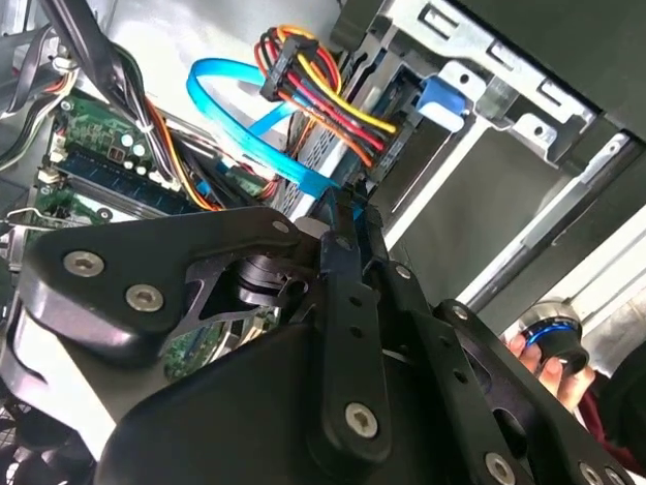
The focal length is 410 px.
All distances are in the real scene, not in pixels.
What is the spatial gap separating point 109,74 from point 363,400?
7.65 inches

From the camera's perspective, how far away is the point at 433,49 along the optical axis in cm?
12.3

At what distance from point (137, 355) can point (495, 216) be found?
0.187 m

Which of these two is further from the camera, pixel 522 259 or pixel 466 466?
pixel 522 259

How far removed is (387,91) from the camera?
0.152m

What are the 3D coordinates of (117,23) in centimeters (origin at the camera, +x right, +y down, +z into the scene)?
(-13.3, -14.2, 26.2)

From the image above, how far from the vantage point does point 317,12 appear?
26.3 cm

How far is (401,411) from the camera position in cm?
7.8

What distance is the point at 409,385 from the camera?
8.5cm

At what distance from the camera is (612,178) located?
0.146 metres

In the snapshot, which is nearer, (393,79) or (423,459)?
(423,459)

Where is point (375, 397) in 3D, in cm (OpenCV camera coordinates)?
(0.9, 2.6, 6.8)

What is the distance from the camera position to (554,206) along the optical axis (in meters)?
0.157

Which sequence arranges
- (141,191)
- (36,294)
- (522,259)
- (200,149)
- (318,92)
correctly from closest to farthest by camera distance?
(36,294)
(318,92)
(522,259)
(200,149)
(141,191)

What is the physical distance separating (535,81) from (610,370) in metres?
0.799

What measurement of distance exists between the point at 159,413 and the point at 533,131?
0.151m

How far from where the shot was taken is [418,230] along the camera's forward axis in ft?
0.935

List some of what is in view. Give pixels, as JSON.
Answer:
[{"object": "flat blue disk wire", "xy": [232, 126]}]
